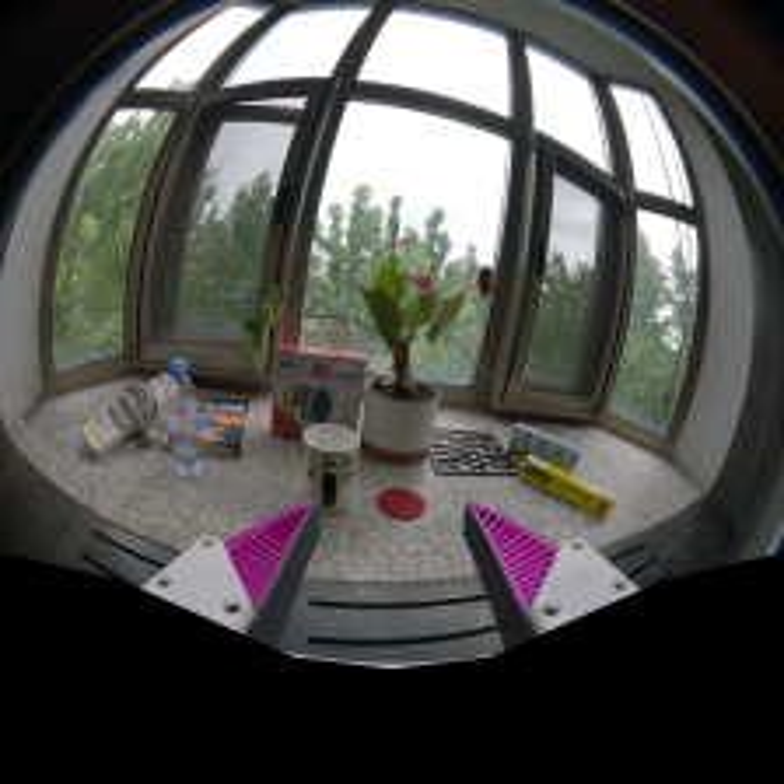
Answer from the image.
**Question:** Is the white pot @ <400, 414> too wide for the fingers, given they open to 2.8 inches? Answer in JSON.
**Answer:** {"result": true}

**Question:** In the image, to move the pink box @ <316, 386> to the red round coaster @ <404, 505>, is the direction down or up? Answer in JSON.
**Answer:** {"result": "down"}

